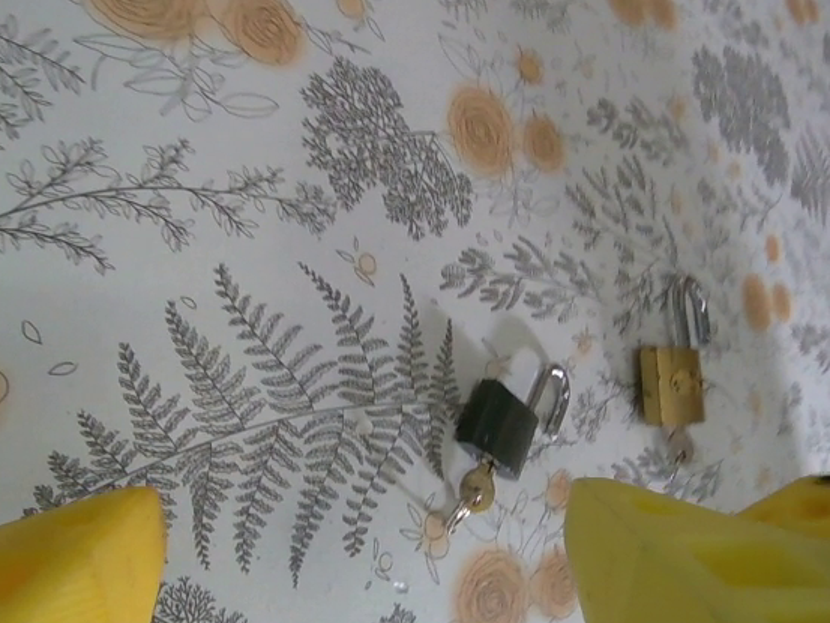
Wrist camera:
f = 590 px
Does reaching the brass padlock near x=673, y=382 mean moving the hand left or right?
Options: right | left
right

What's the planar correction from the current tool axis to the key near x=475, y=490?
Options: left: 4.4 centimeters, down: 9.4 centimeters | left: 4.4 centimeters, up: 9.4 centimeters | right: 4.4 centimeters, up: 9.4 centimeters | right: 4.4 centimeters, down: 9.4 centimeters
right: 4.4 centimeters, down: 9.4 centimeters

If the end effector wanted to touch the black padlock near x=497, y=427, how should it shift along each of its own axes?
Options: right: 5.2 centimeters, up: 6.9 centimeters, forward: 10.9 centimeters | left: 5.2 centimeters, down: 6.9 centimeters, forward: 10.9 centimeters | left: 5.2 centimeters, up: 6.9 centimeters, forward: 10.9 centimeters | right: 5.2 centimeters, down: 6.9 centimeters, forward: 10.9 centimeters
right: 5.2 centimeters, down: 6.9 centimeters, forward: 10.9 centimeters

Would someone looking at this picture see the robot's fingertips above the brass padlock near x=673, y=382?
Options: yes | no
no

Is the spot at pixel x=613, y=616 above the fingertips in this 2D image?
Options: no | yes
no

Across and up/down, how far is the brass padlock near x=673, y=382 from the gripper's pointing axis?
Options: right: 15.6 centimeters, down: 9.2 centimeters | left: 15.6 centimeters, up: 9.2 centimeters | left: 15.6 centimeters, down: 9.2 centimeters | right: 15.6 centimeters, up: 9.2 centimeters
right: 15.6 centimeters, down: 9.2 centimeters

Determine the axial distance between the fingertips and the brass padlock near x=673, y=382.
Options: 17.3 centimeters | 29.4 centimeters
17.3 centimeters

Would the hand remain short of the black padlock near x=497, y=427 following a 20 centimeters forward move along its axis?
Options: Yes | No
No

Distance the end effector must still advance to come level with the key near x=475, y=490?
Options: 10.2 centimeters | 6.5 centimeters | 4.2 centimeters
10.2 centimeters

